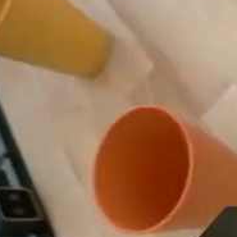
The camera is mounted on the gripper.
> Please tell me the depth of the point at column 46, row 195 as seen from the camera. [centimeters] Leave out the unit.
47
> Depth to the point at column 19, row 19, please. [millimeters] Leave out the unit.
376
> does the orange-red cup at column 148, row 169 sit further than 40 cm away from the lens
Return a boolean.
false
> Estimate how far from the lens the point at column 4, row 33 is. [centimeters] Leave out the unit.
38
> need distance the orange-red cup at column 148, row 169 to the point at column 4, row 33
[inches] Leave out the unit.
7
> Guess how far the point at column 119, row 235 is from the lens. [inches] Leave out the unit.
15
